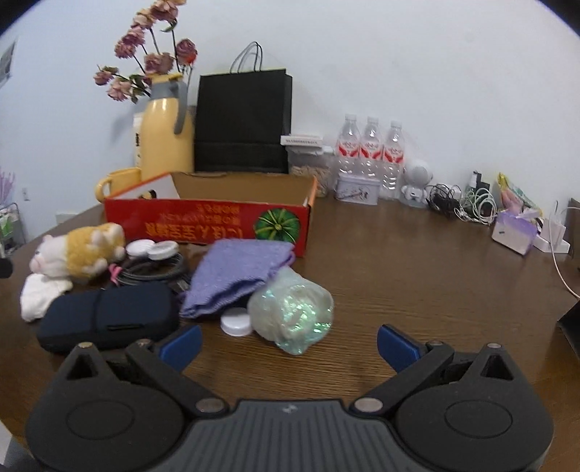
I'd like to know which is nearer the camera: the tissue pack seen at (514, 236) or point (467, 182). tissue pack seen at (514, 236)
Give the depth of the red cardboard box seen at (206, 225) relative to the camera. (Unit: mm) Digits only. 348
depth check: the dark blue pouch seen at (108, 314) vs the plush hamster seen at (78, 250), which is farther plush hamster
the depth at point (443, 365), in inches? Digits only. 2.8
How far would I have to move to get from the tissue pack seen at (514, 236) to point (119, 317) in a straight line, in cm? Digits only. 70.0
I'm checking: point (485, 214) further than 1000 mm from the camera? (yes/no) no
